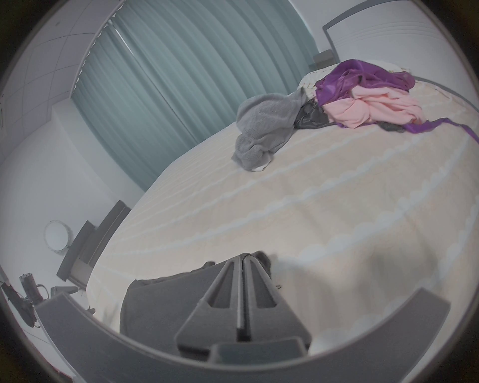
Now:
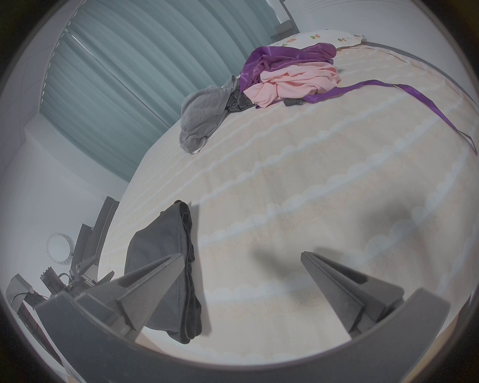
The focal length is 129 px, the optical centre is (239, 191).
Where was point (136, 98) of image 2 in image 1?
[169, 107]
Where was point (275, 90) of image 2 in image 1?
[368, 110]
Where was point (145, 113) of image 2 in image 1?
[175, 125]
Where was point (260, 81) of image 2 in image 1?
[350, 96]
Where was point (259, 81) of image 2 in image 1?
[349, 96]
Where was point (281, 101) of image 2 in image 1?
[374, 124]
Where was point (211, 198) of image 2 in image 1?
[335, 254]
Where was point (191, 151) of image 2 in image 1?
[251, 166]
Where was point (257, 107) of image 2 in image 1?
[342, 126]
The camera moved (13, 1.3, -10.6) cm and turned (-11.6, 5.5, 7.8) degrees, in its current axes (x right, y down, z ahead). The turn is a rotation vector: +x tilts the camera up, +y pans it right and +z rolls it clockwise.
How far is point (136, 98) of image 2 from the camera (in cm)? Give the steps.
Same point in image 1: (169, 107)
Lens distortion: too large to triangulate
Depth ≈ 104.6 cm
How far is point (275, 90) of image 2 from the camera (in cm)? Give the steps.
Same point in image 1: (368, 110)
Lens distortion: too large to triangulate
Depth ≈ 24.9 cm
